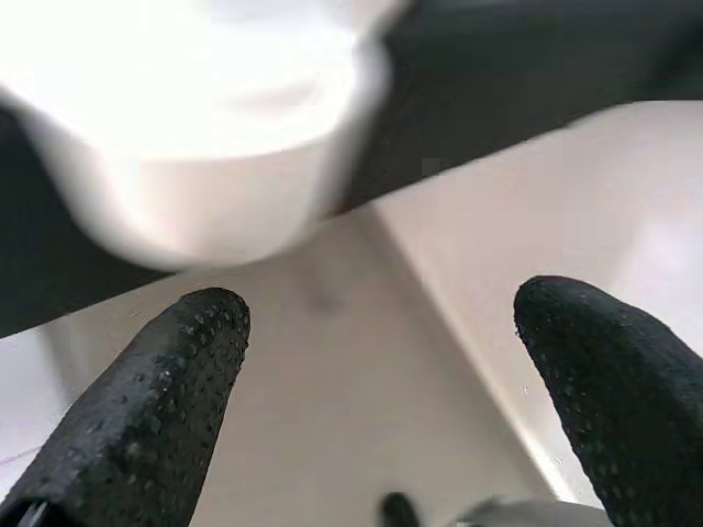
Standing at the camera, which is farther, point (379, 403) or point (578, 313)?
point (379, 403)

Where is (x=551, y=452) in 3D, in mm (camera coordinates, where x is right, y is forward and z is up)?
(344, 787, -338)

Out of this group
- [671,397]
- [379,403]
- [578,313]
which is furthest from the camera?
[379,403]

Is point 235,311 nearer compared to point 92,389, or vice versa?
point 92,389

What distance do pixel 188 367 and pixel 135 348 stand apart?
1.1cm

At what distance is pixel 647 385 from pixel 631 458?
0.040 feet

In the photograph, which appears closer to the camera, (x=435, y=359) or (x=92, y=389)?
(x=92, y=389)

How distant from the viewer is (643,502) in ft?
0.211

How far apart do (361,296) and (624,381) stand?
813mm

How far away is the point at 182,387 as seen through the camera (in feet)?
0.217

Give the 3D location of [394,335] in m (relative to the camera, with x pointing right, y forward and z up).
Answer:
(0.073, 0.853, -0.141)

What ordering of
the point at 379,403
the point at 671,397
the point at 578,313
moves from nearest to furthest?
the point at 671,397
the point at 578,313
the point at 379,403

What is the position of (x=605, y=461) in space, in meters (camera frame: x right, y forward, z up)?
(0.041, 0.073, -0.033)

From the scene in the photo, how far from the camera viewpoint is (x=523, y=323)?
9.9cm

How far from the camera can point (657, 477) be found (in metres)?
0.062

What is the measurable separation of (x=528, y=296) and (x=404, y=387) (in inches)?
29.68

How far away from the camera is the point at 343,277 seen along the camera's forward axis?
891 mm

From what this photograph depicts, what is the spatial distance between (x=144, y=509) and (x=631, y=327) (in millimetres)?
76

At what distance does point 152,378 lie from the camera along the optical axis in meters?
0.063

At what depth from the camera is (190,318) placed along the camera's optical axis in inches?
3.09

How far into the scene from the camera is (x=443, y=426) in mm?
800

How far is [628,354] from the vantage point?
68 mm

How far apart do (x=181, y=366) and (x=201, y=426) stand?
0.036 feet
